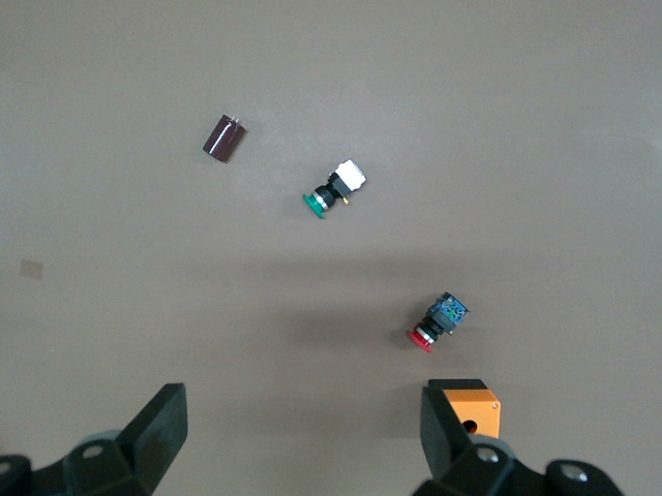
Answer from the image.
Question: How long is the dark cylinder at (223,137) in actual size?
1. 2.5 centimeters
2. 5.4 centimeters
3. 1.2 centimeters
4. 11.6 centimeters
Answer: 2.

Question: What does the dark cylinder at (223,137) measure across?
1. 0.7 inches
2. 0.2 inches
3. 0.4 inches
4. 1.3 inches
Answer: 4.

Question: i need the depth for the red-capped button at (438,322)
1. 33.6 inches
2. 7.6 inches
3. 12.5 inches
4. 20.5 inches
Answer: 4.

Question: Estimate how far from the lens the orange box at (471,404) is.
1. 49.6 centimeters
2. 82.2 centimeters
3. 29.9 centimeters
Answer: 1.

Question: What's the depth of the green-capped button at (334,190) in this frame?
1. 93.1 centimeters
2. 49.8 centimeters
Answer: 2.

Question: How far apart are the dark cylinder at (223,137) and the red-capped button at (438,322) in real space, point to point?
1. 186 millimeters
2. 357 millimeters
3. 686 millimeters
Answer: 2.

